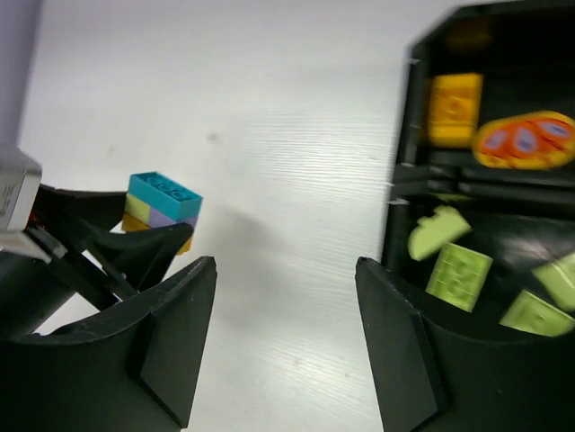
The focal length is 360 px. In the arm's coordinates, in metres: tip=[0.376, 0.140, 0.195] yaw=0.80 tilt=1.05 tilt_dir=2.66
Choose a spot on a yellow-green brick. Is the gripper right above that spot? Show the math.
Yellow-green brick: at (137, 207)
Spot straight below the gripper: (384, 261)
Error right in the image ≈ -0.204 m
Error up in the image ≈ 0.052 m
Image right, in the arm's axes = (cos(yaw), sin(yaw)) = (cos(0.80), sin(0.80)) = (0.697, 0.717)
Image up, in the arm's axes = (-sin(yaw), cos(yaw)) = (-0.717, 0.697)
Move = error right × image right + error up × image up = -0.204 × (0.697, 0.717) + 0.052 × (-0.717, 0.697) = (-0.179, -0.110) m
Goal = tip + move = (0.376, 0.140) + (-0.179, -0.110) = (0.197, 0.030) m
Distance to move = √((-0.179)² + (-0.110)²) = 0.210 m
Lined up (within 0.02 m)? 0.210 ≥ 0.02, so no
